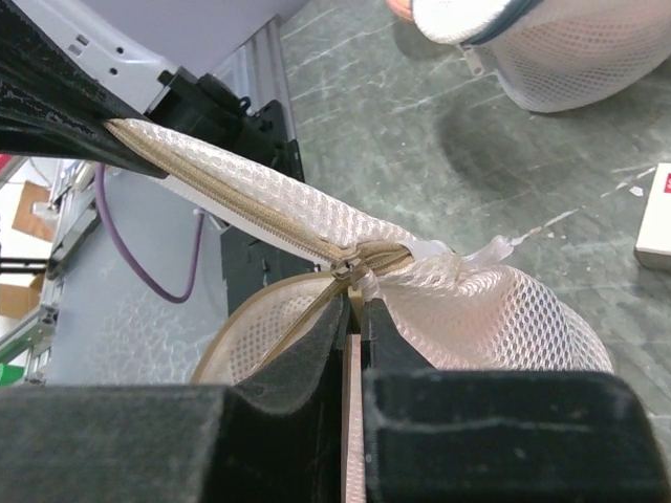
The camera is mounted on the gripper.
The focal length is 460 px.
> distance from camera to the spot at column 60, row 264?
The depth is 821mm.
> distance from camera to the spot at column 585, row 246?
The depth is 285mm.
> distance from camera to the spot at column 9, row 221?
The depth is 3005mm.
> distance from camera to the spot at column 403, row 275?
The depth is 146mm.
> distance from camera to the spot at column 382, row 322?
The depth is 116mm.
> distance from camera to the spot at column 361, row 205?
The depth is 430mm.
